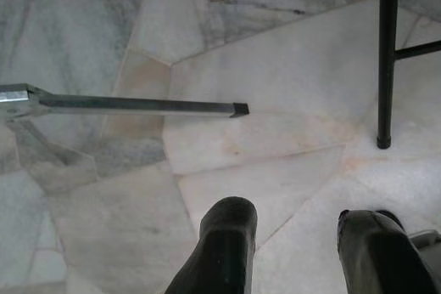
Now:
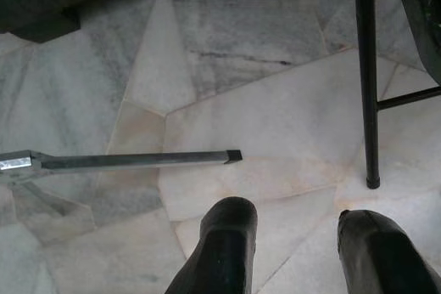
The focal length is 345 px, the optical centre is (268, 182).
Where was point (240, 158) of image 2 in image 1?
[247, 112]
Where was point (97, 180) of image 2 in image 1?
[100, 130]
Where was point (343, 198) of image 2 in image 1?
[351, 157]
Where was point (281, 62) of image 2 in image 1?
[294, 11]
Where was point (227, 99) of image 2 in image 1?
[236, 50]
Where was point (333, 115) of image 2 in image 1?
[346, 70]
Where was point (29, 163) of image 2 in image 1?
[25, 97]
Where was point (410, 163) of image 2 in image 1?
[423, 124]
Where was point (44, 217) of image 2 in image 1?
[48, 165]
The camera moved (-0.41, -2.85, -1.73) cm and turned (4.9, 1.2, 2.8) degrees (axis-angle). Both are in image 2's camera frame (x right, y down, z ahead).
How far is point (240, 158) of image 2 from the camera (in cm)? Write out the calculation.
Same point in image 1: (247, 112)
Lens distortion: small
Corrected for the turn = (247, 112) rotated by (-4.9, -1.2, -2.8) degrees = (237, 143)
Disparity in y = 143 - 158 = -15 px
Pixels from centre = 143 - 182 = -39 px
Depth = (focal length × move down - pixels from centre × move ahead) / disparity = (345 × (-2.85) - (-39) × (-1.73)) / (-15) = (-983.25 - 67.47) / (-15) = -1050.72 / (-15) = 70.0 cm
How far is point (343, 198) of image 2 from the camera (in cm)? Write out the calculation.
Same point in image 1: (351, 157)
Lens distortion: small
Corrected for the turn = (351, 157) rotated by (-4.9, -1.2, -2.8) degrees = (343, 183)
Disparity in y = 183 - 198 = -15 px
Pixels from centre = 183 - 182 = 1 px
Depth = (focal length × move down - pixels from centre × move ahead) / disparity = (345 × (-2.85) - 1 × (-1.73)) / (-15) = (-983.25 - (-1.73)) / (-15) = -981.52 / (-15) = 65.4 cm
